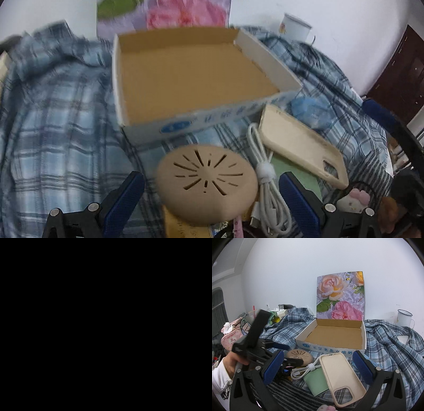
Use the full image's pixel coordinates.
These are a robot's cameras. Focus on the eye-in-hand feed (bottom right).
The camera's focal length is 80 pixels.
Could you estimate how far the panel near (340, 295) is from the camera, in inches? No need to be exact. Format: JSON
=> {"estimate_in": 17}
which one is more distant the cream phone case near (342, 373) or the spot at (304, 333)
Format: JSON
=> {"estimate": "spot at (304, 333)"}
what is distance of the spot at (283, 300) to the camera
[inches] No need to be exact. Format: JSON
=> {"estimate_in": 31}
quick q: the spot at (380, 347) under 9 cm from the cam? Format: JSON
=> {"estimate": false}
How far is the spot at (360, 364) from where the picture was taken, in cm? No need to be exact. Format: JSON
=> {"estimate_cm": 8}
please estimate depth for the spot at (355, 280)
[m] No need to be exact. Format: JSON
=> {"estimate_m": 0.35}
